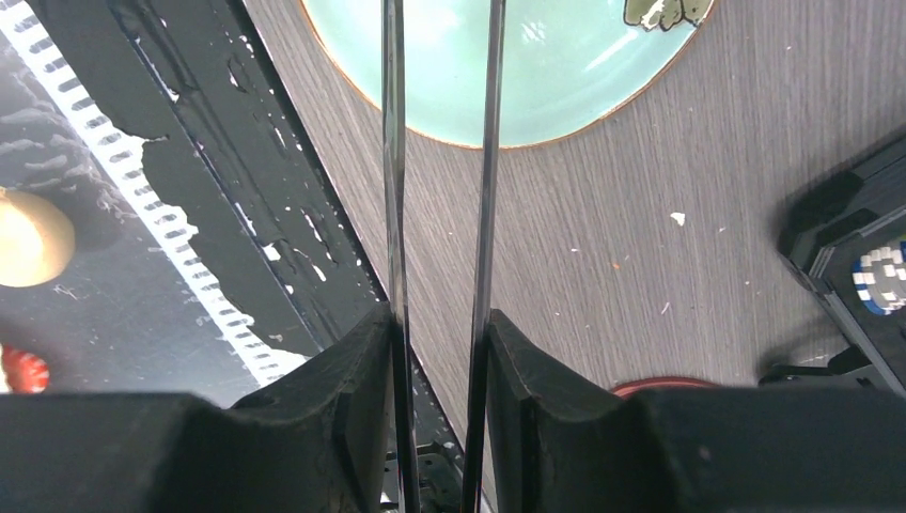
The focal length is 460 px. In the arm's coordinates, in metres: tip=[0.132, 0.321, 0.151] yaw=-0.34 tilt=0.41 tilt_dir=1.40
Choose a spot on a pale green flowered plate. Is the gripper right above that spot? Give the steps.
Pale green flowered plate: pixel (590, 48)
Going straight down, the gripper lands at: (459, 185)
Offset right in the image ≈ 0.063 m
Offset up in the image ≈ 0.075 m
Image right, in the arm's axes = (cos(yaw), sin(yaw)) = (cos(-0.34), sin(-0.34)) = (0.943, -0.333)
Image up, in the arm's axes = (-sin(yaw), cos(yaw)) = (0.333, 0.943)
Move = offset right × image right + offset up × image up = 0.063 × (0.943, -0.333) + 0.075 × (0.333, 0.943) = (0.084, 0.050) m
Target = tip + move = (0.132, 0.321) + (0.084, 0.050) = (0.216, 0.371) m
Length of the move = √(0.084² + 0.050²) = 0.098 m
Lined up (within 0.02 m)? 0.098 ≥ 0.02, so no
